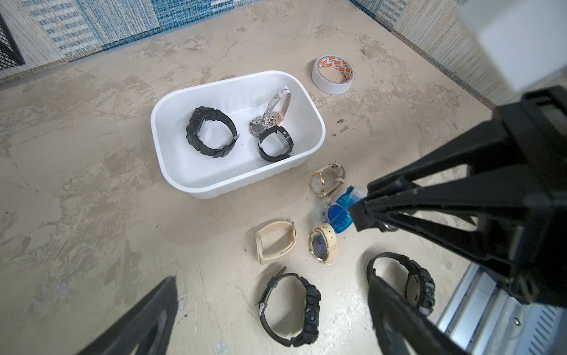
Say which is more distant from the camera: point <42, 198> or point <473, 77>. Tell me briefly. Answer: point <473, 77>
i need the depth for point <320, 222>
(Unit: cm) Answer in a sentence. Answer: I'd estimate 31.1 cm.
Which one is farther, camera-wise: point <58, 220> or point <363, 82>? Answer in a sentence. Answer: The farther one is point <363, 82>.
